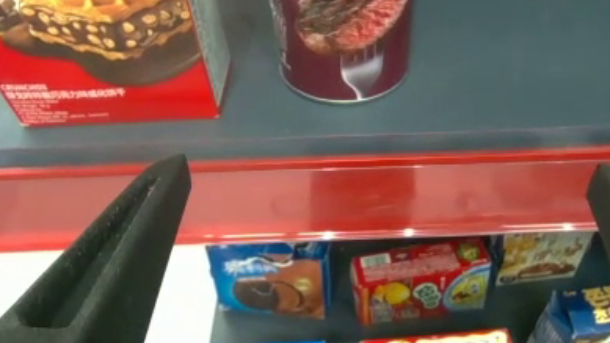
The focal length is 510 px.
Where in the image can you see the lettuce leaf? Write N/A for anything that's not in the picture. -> N/A
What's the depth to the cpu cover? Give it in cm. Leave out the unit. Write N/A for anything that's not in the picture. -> N/A
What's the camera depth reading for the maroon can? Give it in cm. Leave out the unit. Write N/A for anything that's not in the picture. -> 20.0
